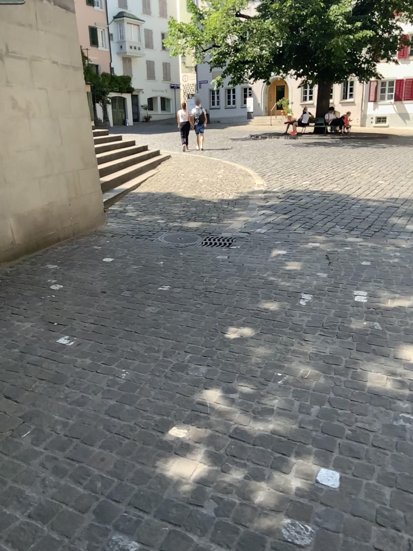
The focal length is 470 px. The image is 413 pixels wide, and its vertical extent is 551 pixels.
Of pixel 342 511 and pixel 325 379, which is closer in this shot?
pixel 342 511

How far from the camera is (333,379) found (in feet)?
8.34

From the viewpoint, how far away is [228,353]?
282 cm

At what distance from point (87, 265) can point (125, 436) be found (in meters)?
2.57

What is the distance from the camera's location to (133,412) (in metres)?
2.25

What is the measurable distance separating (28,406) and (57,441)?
1.10 ft

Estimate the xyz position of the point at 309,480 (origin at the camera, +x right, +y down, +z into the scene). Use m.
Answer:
(0.41, 0.81, 1.84)

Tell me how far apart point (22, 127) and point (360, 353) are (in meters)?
3.88

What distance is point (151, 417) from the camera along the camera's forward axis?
2.22 metres

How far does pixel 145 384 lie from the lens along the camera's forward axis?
250 centimetres

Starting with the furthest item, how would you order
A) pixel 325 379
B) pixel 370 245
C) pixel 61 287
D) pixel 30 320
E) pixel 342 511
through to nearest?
pixel 370 245
pixel 61 287
pixel 30 320
pixel 325 379
pixel 342 511

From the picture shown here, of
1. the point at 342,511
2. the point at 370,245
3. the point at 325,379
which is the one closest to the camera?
the point at 342,511

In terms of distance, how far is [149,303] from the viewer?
356 cm

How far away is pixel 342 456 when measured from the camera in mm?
1974

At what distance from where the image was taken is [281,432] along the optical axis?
2122mm

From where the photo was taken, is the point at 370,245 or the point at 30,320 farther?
the point at 370,245

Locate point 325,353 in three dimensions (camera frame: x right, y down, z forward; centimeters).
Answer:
(71, 47, 282)

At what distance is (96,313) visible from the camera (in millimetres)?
3357

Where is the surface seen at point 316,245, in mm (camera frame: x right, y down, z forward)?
(1139, -307, 4840)

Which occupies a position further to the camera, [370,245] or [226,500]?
[370,245]

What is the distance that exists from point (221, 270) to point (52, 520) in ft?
9.25

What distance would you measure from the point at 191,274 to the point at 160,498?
2.54 metres

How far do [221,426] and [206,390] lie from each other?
30 cm
